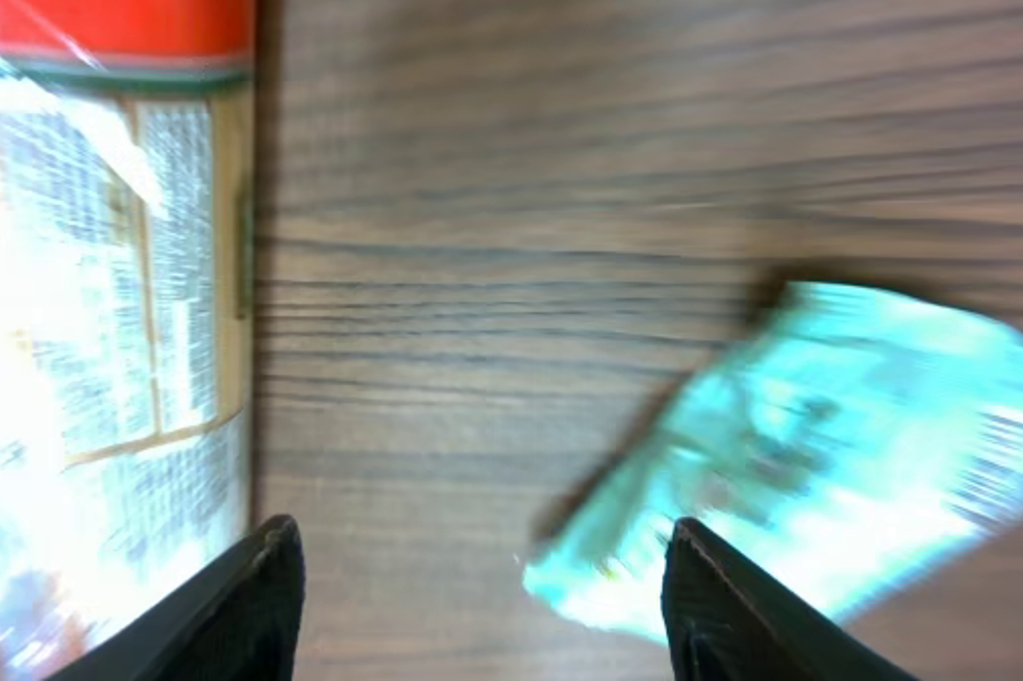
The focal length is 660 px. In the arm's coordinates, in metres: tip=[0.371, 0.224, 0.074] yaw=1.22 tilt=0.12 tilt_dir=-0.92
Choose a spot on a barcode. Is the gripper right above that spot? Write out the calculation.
Barcode: pixel (1015, 446)
Where the gripper would land: (502, 293)
Gap right in the image ≈ 0.120 m
Gap up in the image ≈ -0.023 m
Image right, in the arm's axes = (cos(yaw), sin(yaw)) = (cos(1.22), sin(1.22)) = (0.344, 0.939)
Image up, in the arm's axes = (-sin(yaw), cos(yaw)) = (-0.939, 0.344)
Move = gap right × image right + gap up × image up = 0.120 × (0.344, 0.939) + (-0.023) × (-0.939, 0.344) = (0.063, 0.105) m
Goal = tip + move = (0.371, 0.224) + (0.063, 0.105) = (0.434, 0.329) m
Distance to move = √(0.063² + 0.105²) = 0.122 m
Lined up (within 0.02 m)? 0.122 ≥ 0.02, so no
